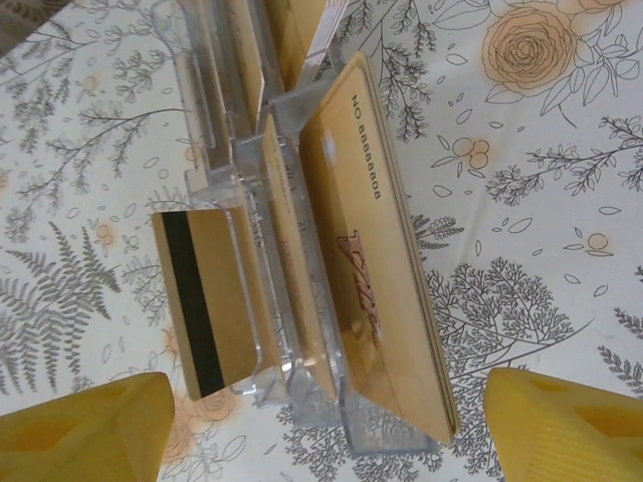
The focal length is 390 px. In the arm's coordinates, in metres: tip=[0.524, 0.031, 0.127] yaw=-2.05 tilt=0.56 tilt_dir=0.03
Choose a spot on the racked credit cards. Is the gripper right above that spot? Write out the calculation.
Racked credit cards: at (372, 290)
Spot straight below the gripper: (345, 371)
Gap right in the picture ≈ 0.009 m
Gap up in the picture ≈ 0.023 m
Picture right, in the arm's axes = (cos(yaw), sin(yaw)) = (cos(-2.05), sin(-2.05)) = (-0.461, -0.887)
Picture up, in the arm's axes = (-sin(yaw), cos(yaw)) = (0.887, -0.461)
Move = gap right × picture right + gap up × picture up = 0.009 × (-0.461, -0.887) + 0.023 × (0.887, -0.461) = (0.016, -0.019) m
Goal = tip + move = (0.524, 0.031) + (0.016, -0.019) = (0.540, 0.012) m
Length of the move = √(0.016² + (-0.019)²) = 0.025 m
Lined up (within 0.02 m)? 0.025 ≥ 0.02, so no
